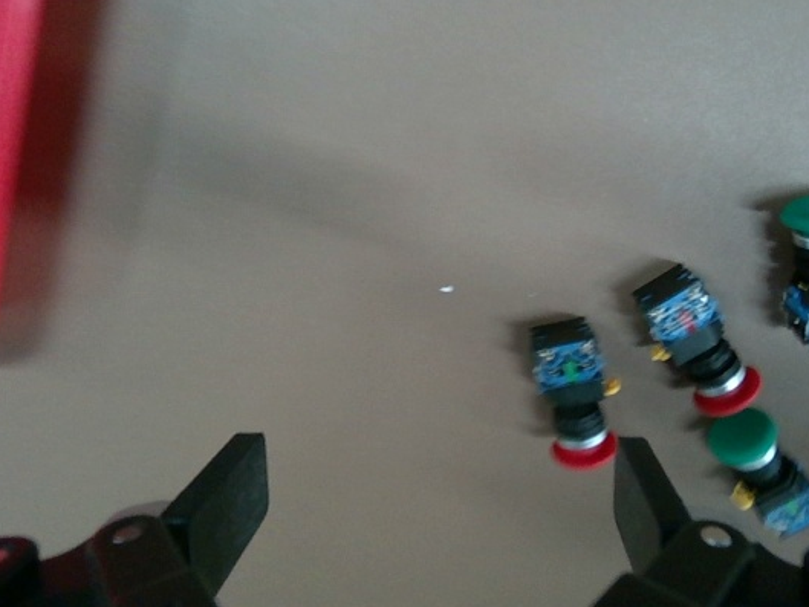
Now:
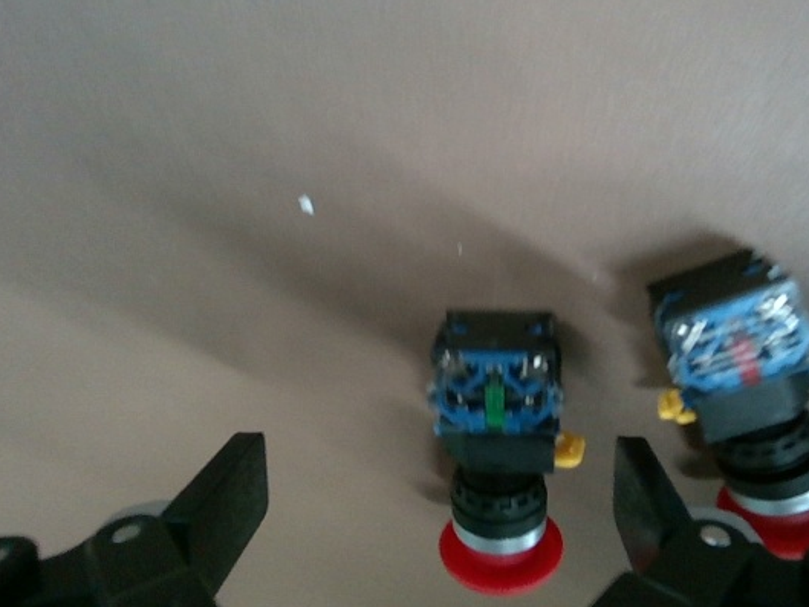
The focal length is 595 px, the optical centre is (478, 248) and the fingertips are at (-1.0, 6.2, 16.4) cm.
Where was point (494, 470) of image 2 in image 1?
[575, 404]
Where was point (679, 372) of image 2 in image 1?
[656, 334]
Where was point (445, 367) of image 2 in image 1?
[541, 358]
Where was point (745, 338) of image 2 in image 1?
[684, 311]
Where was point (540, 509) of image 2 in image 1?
[601, 420]
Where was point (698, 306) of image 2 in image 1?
[659, 300]
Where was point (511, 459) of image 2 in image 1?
[582, 397]
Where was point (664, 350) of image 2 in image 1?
[647, 325]
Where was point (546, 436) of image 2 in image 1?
[598, 382]
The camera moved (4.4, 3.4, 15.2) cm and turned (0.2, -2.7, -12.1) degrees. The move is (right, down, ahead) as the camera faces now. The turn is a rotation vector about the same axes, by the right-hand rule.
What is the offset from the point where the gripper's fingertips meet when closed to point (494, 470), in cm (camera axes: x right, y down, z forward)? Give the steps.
Same point in image 1: (575, 404)
Lens distortion: small
Corrected for the turn = (575, 404) rotated by (-0.2, 2.7, 12.1) degrees = (568, 427)
Shift in x = 568 - 494 = 74 px
Pixels from centre = 568 - 478 = 90 px
Depth = (focal length · move right - pixels from centre · move ahead) / shift = (595 · 4.4 - 90 · 15.2) / 74 = (2618 - 1368) / 74 = 1250 / 74 = 16.9 cm
Right of the camera = (x - centre x) · depth / focal length = (494 - 478) · 16.9 / 595 = 0.5 cm
Down from the camera = (y - centre y) · depth / focal length = (470 - 248) · 16.9 / 595 = 6.3 cm
From the fingertips = (right, down, depth) - fingertips = (0.5, 6.3, 16.9) - (-1.0, 6.2, 16.4) = (1.5, 0.1, 0.5) cm
If I closed now, would that point be between the fingertips? yes
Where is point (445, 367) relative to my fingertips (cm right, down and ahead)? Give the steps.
Same point in image 1: (541, 358)
Lens distortion: small
Corrected for the turn = (541, 358) rotated by (-0.2, 2.7, 12.1) degrees = (544, 374)
Shift in x = 544 - 445 = 99 px
Pixels from centre = 544 - 478 = 66 px
Depth = (focal length · move right - pixels from centre · move ahead) / shift = (595 · 4.4 - 66 · 15.2) / 99 = (2618 - 1003.2) / 99 = 1614.8 / 99 = 16.3 cm
Right of the camera = (x - centre x) · depth / focal length = (445 - 478) · 16.3 / 595 = -0.9 cm
Down from the camera = (y - centre y) · depth / focal length = (367 - 248) · 16.3 / 595 = 3.3 cm
From the fingertips = (right, down, depth) - fingertips = (-0.9, 3.3, 16.3) - (-1.0, 6.2, 16.4) = (0.1, -2.9, -0.1) cm
If I closed now, would that point be between the fingertips? no
